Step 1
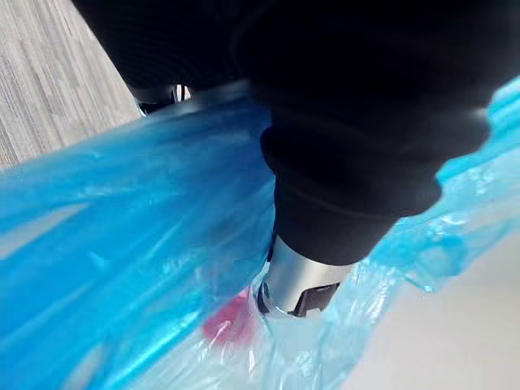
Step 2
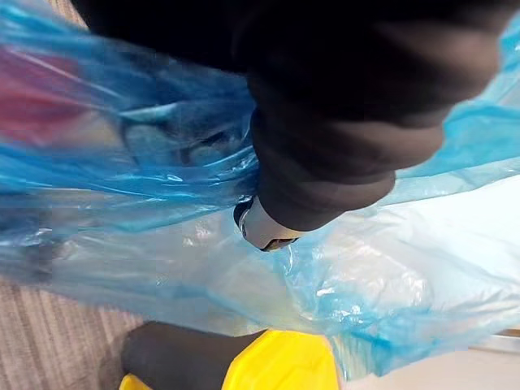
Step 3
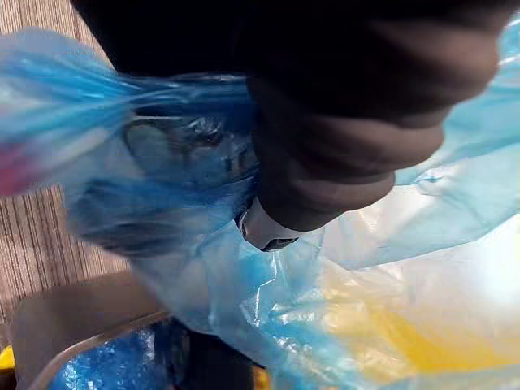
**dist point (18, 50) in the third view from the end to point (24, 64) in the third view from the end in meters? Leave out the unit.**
0.045

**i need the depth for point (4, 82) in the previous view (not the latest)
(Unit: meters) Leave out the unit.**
0.124

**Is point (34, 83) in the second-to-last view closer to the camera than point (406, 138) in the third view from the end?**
Nope.

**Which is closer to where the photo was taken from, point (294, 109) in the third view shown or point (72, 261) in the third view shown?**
point (294, 109) in the third view shown

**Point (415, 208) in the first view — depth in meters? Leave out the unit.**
0.099

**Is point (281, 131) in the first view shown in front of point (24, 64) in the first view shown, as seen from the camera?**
Yep.

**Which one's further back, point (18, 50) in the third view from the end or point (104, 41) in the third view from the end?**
point (18, 50) in the third view from the end

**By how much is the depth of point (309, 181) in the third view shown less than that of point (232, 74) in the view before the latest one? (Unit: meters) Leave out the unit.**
0.024

